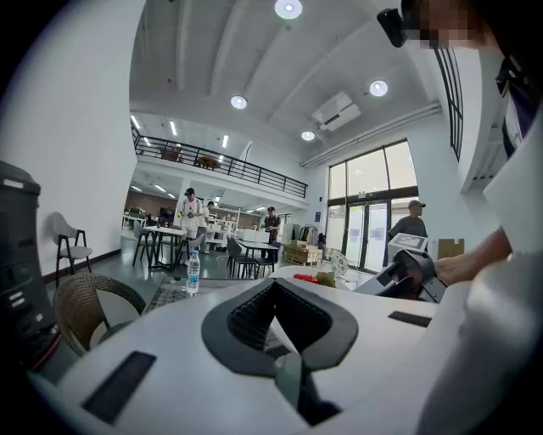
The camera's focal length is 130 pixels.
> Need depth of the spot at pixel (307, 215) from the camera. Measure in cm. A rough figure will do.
about 540 cm
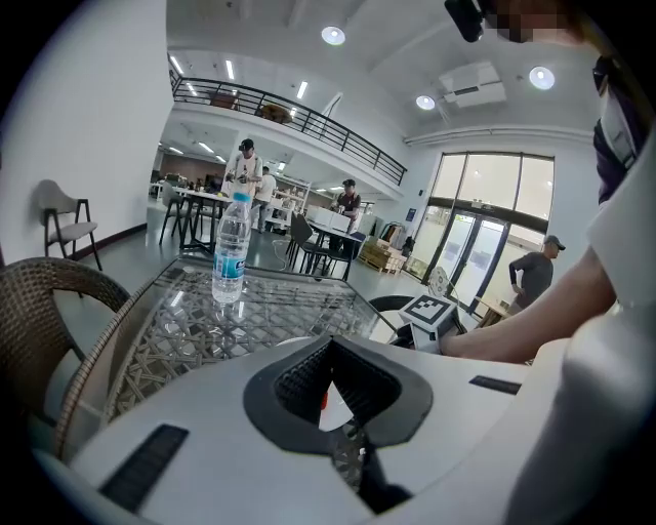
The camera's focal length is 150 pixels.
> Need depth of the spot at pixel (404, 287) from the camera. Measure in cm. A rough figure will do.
about 301 cm
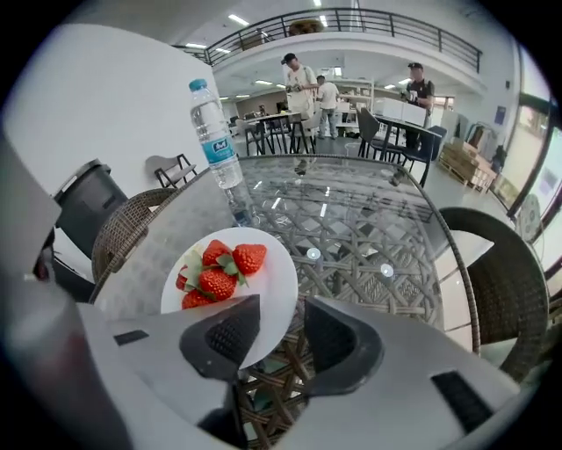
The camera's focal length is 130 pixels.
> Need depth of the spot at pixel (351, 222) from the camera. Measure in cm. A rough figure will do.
about 17 cm
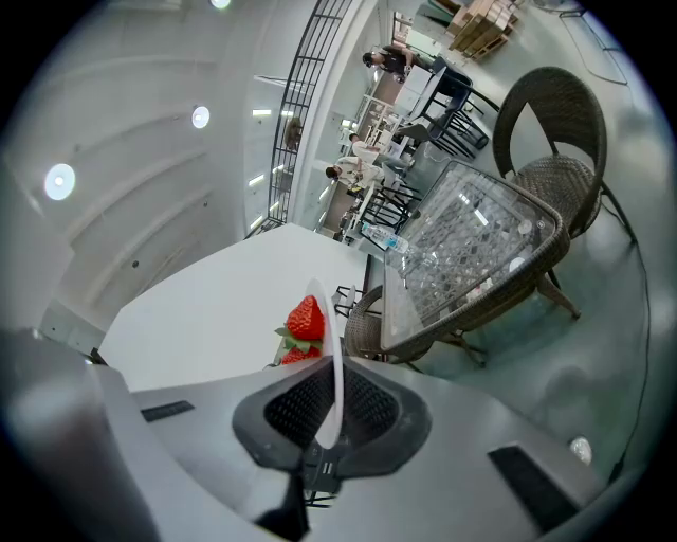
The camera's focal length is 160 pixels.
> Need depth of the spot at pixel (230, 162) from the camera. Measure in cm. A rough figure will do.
about 352 cm
